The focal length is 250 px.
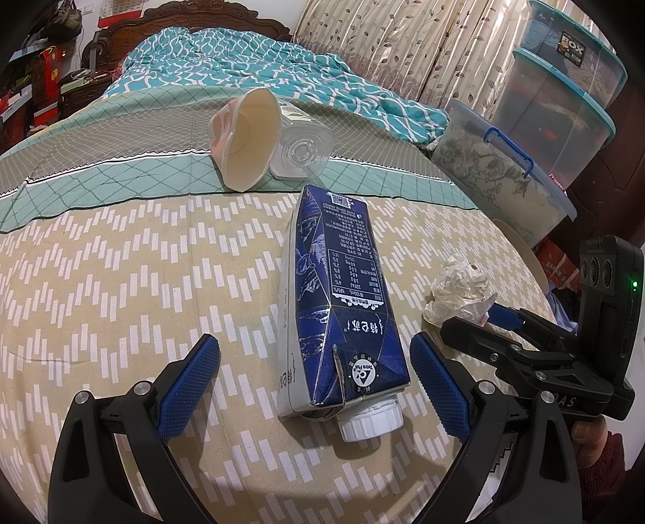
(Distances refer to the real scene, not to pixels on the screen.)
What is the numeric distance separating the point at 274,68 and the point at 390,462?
1350mm

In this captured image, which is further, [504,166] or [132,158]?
[504,166]

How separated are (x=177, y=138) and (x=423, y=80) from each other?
56.21 inches

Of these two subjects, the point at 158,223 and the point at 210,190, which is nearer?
the point at 158,223

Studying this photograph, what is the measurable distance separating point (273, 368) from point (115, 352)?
0.086 m

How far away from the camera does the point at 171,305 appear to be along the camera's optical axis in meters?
0.118

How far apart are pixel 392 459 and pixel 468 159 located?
694mm

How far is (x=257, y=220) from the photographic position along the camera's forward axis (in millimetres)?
182

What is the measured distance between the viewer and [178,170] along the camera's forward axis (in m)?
0.194

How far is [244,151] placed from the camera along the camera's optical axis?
176 millimetres

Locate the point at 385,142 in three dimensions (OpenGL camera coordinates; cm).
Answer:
(14.4, 26.7, -45.2)

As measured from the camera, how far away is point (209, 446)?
8.3 cm

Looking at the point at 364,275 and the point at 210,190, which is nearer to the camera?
the point at 364,275

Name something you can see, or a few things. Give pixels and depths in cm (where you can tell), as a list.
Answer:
- cream paper cup (246, 141): 17.1 cm
- clear plastic cup (300, 148)
- dark red sleeve (605, 463)
- blue milk carton (343, 306): 9.3 cm
- patterned curtain (403, 40)
- green lattice-patterned band (120, 181)

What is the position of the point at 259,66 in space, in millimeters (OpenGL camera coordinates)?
(-278, 996, -871)

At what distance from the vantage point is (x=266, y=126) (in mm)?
172

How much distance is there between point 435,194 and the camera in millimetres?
356

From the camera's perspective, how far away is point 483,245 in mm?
304
